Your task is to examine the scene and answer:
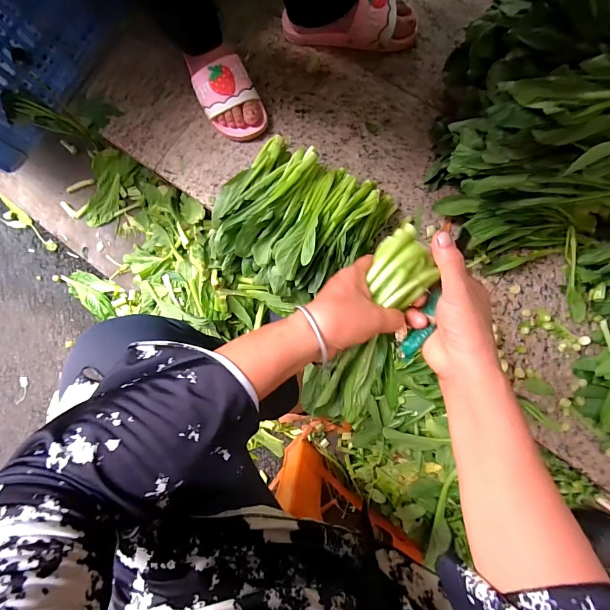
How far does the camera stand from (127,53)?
0.639 m

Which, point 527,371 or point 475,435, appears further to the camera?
point 527,371

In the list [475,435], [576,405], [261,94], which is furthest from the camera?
[261,94]

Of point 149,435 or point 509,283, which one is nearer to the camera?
point 149,435

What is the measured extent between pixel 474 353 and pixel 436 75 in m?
0.547

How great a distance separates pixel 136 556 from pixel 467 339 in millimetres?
336

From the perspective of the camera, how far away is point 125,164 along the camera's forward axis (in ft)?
2.444

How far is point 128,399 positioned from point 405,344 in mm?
240

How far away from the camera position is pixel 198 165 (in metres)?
0.620

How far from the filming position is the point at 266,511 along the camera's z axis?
35.9cm

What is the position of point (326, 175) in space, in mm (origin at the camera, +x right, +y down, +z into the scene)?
(32, -198, 528)

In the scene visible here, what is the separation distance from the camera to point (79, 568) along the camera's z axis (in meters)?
0.178

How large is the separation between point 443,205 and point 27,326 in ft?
3.201

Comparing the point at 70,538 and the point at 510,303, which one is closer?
the point at 70,538

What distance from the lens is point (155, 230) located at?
68.4 centimetres

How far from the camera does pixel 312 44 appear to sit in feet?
2.030

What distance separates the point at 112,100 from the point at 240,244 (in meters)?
0.450

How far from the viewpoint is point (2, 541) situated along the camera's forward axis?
171 millimetres

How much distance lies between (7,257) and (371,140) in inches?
36.74

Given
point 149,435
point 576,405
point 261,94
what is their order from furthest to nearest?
1. point 261,94
2. point 576,405
3. point 149,435

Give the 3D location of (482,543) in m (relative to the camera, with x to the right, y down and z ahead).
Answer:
(0.140, 0.188, 0.271)

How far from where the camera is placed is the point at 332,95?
614mm

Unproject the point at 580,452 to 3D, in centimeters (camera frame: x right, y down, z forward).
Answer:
(40.8, 21.8, 51.1)
